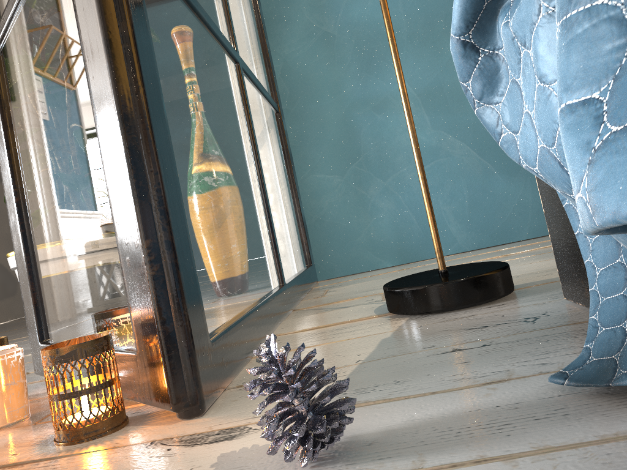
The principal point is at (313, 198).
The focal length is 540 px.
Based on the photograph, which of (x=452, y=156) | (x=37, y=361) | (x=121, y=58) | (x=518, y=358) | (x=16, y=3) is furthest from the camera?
(x=452, y=156)

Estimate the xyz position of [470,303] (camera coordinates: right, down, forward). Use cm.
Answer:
(26, 17, 89)

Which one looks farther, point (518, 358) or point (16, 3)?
point (16, 3)

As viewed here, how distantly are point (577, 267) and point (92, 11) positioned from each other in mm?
684

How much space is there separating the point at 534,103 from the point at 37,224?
2.92 feet

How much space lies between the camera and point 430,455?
39cm

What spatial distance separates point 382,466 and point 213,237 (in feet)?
1.62

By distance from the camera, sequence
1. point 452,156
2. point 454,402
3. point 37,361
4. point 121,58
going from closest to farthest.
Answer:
point 454,402, point 121,58, point 37,361, point 452,156

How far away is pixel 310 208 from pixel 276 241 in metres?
0.67

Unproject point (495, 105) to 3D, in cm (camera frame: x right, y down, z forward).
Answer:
(15, -8, 45)

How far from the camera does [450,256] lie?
1.88 meters

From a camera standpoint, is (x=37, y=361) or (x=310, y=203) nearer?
(x=37, y=361)

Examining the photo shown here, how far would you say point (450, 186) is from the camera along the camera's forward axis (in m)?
1.94

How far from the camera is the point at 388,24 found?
1031 mm

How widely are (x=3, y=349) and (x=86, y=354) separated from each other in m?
0.30

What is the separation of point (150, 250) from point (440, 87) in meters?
1.57

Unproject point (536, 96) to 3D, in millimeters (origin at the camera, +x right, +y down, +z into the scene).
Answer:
(150, -68, 363)

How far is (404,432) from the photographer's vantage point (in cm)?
44

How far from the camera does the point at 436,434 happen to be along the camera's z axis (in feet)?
1.38

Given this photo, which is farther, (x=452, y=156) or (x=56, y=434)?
(x=452, y=156)

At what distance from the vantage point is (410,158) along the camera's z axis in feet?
6.41

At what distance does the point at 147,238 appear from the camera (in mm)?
605

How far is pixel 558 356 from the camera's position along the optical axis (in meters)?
0.55
